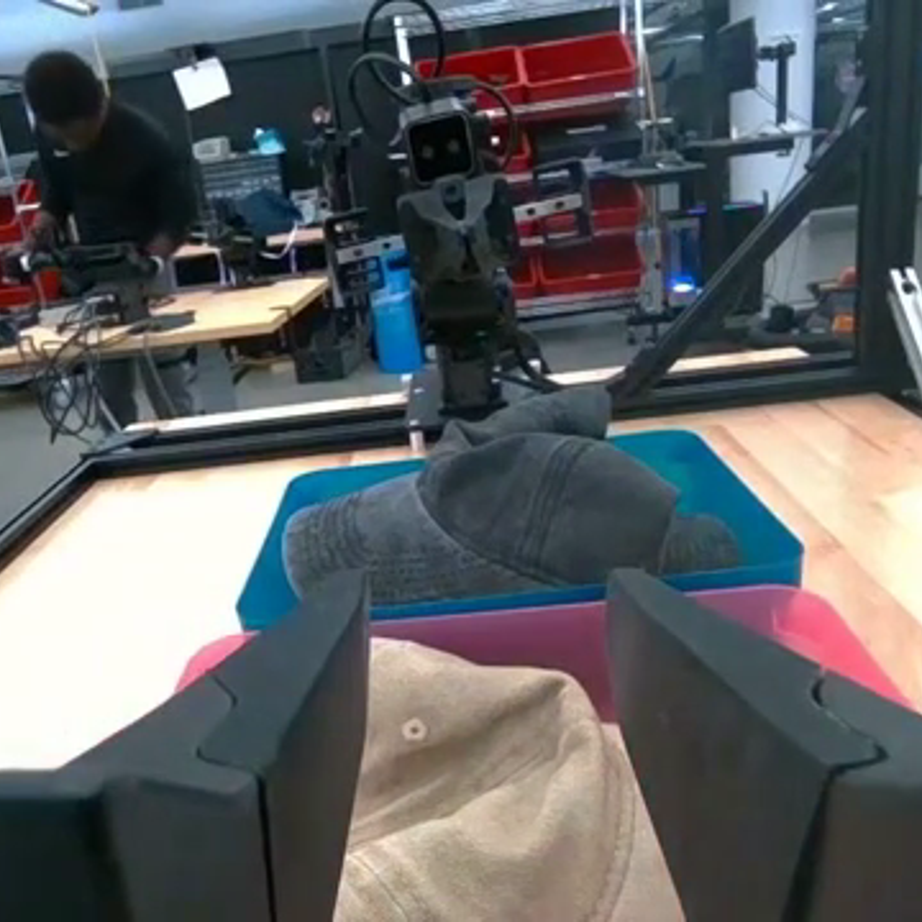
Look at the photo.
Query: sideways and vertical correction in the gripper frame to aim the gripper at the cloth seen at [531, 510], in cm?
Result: right by 4.2 and down by 9.4
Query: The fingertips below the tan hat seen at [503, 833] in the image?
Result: No.
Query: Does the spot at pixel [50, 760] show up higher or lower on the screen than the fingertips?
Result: Lower.
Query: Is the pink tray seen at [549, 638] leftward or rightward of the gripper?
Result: right
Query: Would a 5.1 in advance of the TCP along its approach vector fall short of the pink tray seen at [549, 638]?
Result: Yes.
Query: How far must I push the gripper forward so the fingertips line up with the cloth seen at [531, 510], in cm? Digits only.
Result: 26.0
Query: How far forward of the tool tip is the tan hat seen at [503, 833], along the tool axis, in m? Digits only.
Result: 0.092
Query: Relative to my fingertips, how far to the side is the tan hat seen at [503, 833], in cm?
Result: right by 1.4
